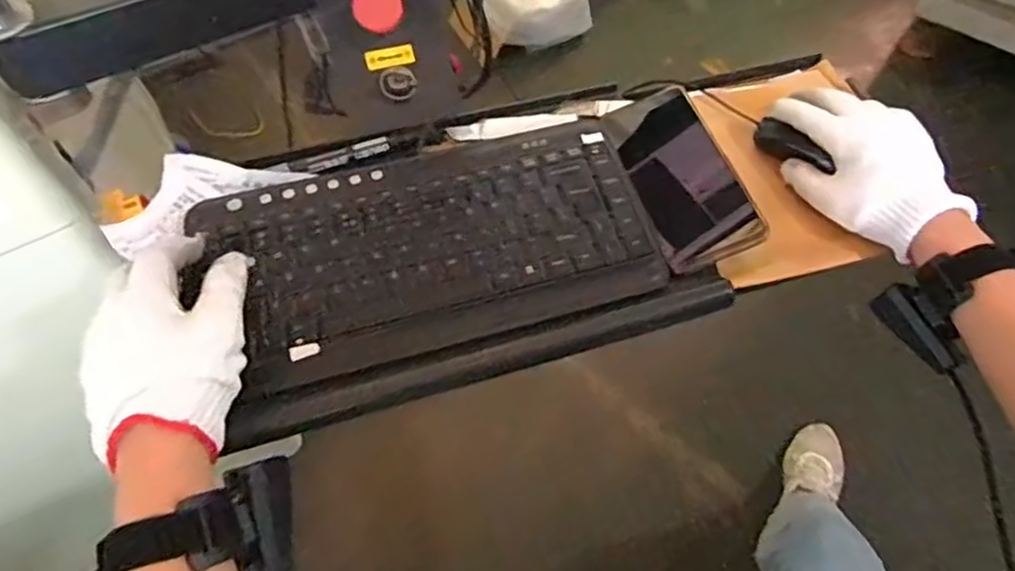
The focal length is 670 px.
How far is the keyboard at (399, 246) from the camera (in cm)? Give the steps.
Endpoints: (244, 308), (641, 202)
True size ~ 29.2 cm
Apparent size = sqrt((641 - 244)**2 + (308 - 202)**2) = 411 px
Depth = focal length * true size / apparent size = 670 * 29.2 / 411 = 47.6 cm
